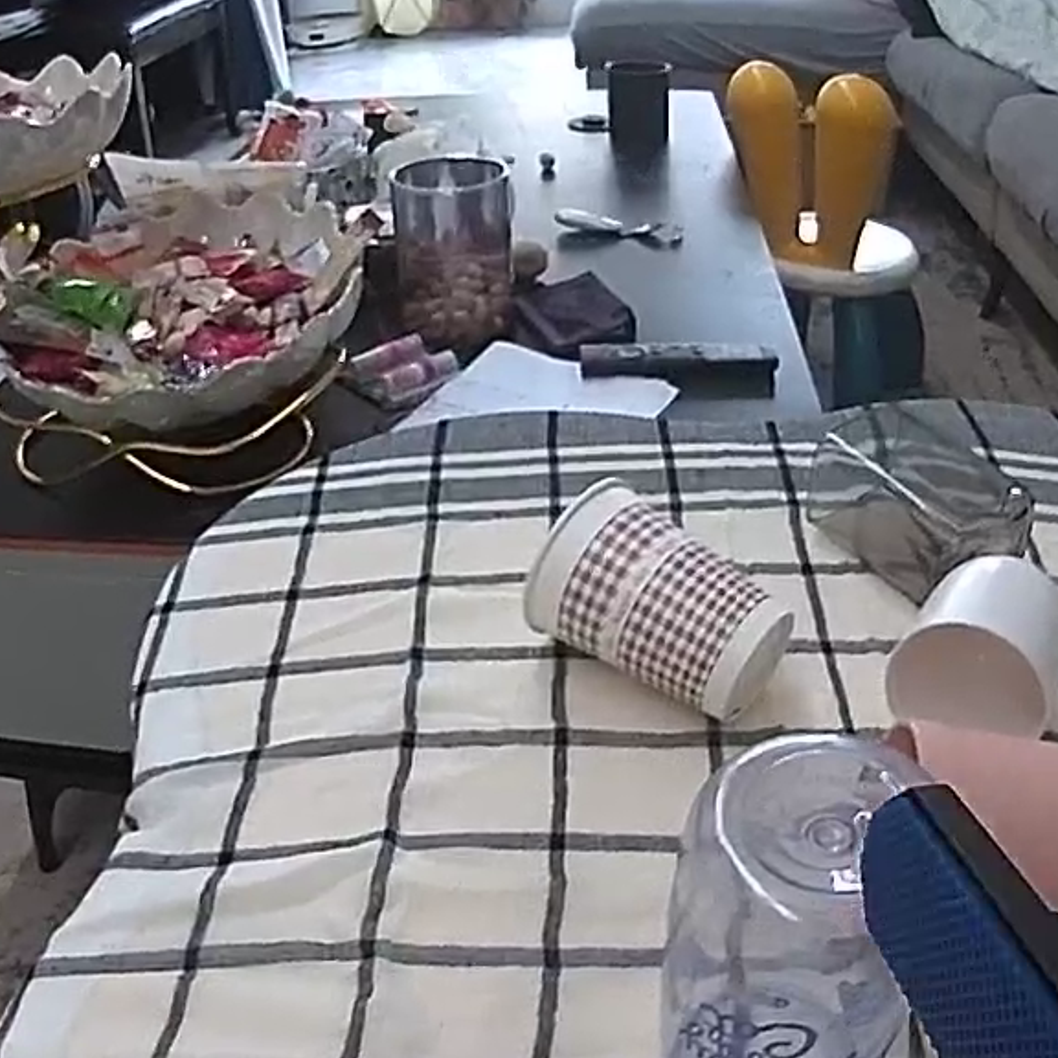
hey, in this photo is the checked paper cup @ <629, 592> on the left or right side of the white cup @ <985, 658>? left
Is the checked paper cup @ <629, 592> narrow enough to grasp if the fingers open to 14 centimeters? yes
